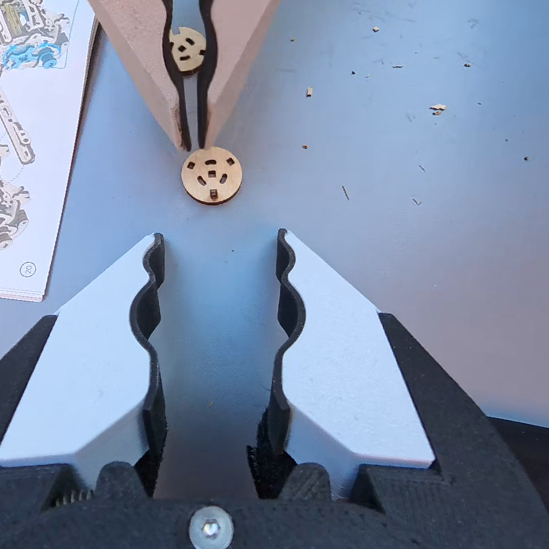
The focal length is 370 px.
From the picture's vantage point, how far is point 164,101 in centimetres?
12.4

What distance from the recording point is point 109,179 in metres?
0.153

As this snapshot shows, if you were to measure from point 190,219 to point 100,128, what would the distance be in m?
0.060

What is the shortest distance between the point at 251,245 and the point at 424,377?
91 millimetres

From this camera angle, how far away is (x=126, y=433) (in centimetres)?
6.6

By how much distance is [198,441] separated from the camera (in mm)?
138

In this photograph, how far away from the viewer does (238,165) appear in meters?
0.160

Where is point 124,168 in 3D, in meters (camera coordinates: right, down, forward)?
(-0.067, -0.047, 0.155)

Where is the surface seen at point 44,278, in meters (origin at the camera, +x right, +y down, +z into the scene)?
(-0.095, 0.001, 0.140)

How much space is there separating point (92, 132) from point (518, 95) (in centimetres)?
19.5

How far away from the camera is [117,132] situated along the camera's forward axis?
0.158 metres

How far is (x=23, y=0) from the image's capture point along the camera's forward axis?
16.0 cm

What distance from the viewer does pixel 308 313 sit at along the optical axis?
0.313 ft

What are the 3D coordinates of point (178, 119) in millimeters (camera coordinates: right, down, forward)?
(-36, -57, 131)

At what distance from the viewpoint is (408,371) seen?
82 millimetres
